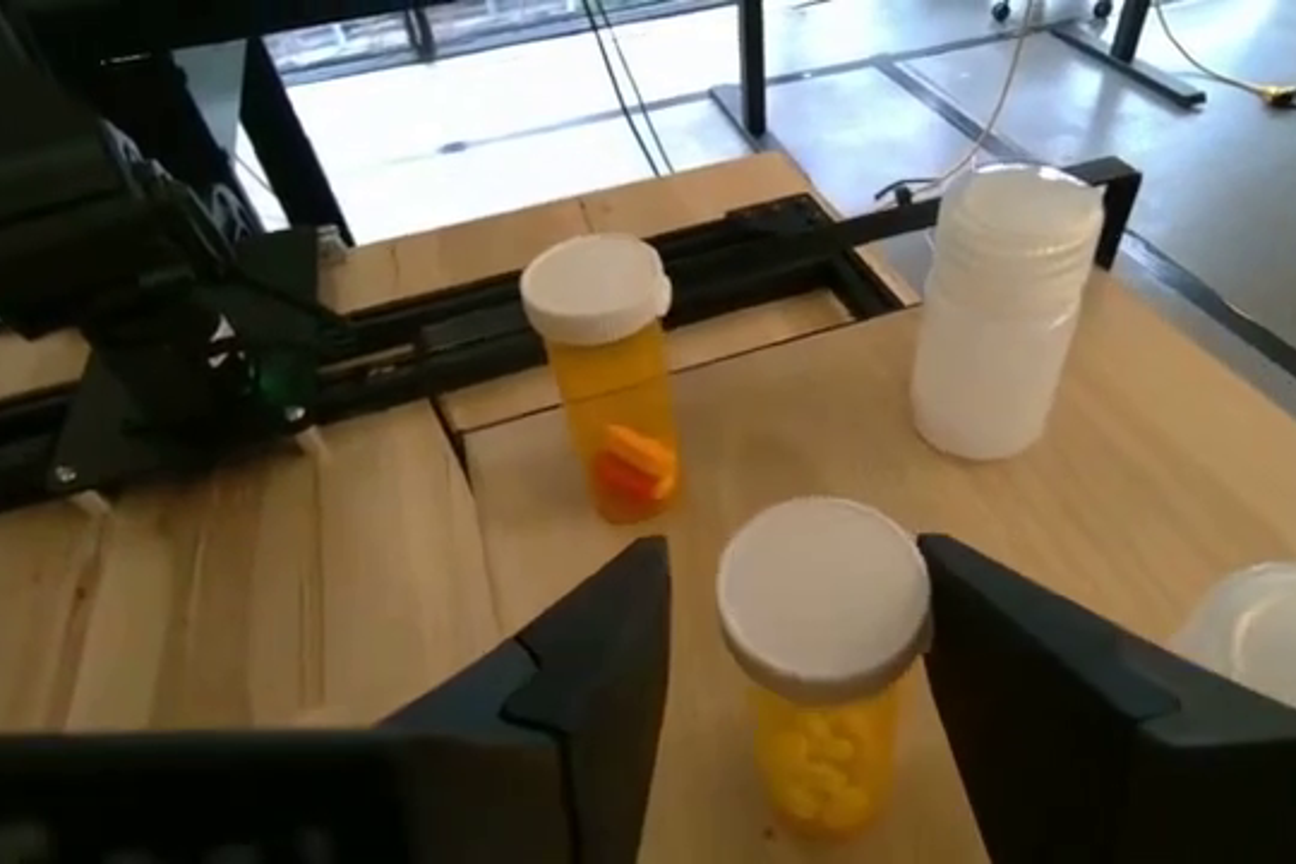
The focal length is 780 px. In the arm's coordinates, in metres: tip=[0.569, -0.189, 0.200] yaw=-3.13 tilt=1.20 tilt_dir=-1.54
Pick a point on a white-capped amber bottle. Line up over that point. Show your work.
White-capped amber bottle: pixel (824, 661)
Spot straight below the gripper: (805, 563)
Gap right in the picture ≈ 0.001 m
Gap up in the picture ≈ -0.021 m
Picture right, in the arm's axes = (cos(yaw), sin(yaw)) = (cos(-3.13), sin(-3.13)) = (-1.000, -0.012)
Picture up, in the arm's axes = (-sin(yaw), cos(yaw)) = (0.012, -1.000)
Move = gap right × picture right + gap up × picture up = 0.001 × (-1.000, -0.012) + (-0.021) × (0.012, -1.000) = (-0.001, 0.021) m
Goal = tip + move = (0.569, -0.189) + (-0.001, 0.021) = (0.568, -0.168) m
Length of the move = √((-0.001)² + 0.021²) = 0.021 m
Lined up before the move (within 0.02 m)? 0.021 ≥ 0.02, so no
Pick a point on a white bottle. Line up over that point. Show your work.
White bottle: pixel (999, 306)
Spot straight below the gripper: (805, 563)
Gap right in the picture ≈ 0.045 m
Gap up in the picture ≈ 0.067 m
Picture right, in the arm's axes = (cos(yaw), sin(yaw)) = (cos(-3.13), sin(-3.13)) = (-1.000, -0.012)
Picture up, in the arm's axes = (-sin(yaw), cos(yaw)) = (0.012, -1.000)
Move = gap right × picture right + gap up × picture up = 0.045 × (-1.000, -0.012) + 0.067 × (0.012, -1.000) = (-0.044, -0.068) m
Goal = tip + move = (0.569, -0.189) + (-0.044, -0.068) = (0.525, -0.257) m
Length of the move = √((-0.044)² + (-0.068)²) = 0.081 m
Lined up before the move (within 0.02 m)? 0.081 ≥ 0.02, so no
